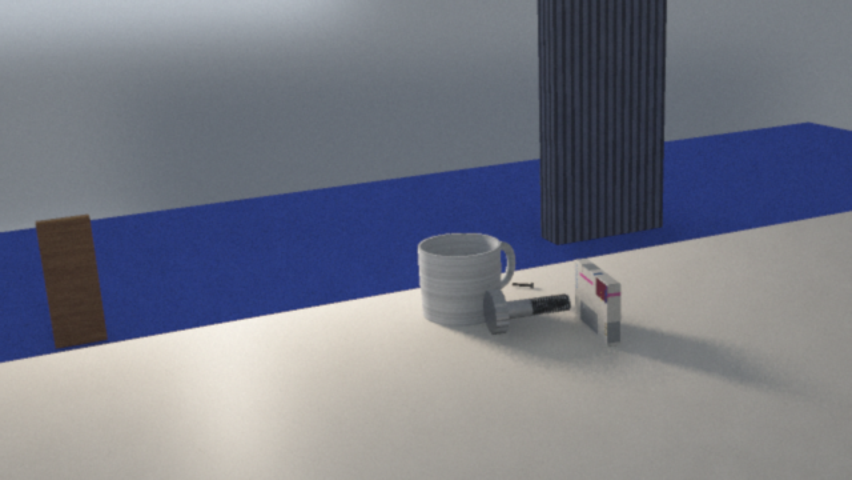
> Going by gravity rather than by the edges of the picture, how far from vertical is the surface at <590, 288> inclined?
0°
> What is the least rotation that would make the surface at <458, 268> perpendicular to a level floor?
0°
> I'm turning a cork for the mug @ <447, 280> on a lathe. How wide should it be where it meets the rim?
9cm
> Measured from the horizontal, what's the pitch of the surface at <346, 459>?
0°
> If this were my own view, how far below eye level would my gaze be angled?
16°
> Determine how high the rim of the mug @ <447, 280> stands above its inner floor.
7cm
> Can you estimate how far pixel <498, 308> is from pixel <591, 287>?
10cm
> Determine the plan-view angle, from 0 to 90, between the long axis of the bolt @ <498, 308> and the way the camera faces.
76°
